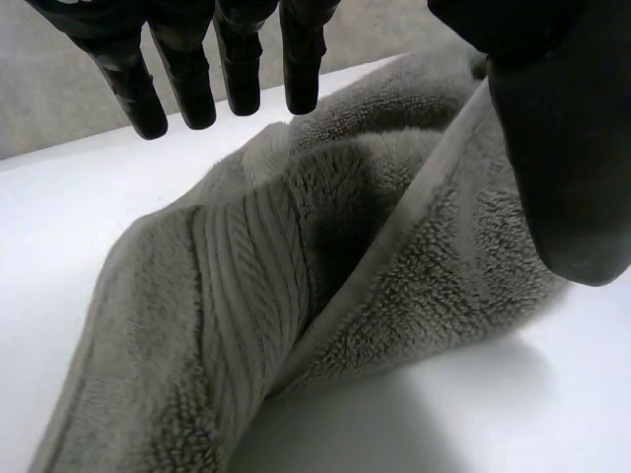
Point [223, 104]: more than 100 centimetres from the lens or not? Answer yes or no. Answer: No
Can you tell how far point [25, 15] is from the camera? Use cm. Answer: Roughly 51.9 centimetres.
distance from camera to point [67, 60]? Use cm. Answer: Close to 55.4 centimetres.
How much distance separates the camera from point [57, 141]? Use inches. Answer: Point [57, 141] sits about 23.6 inches away.
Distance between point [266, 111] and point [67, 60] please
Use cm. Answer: Around 30.2 centimetres, point to point.
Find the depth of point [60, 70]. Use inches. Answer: It's about 22.0 inches away.
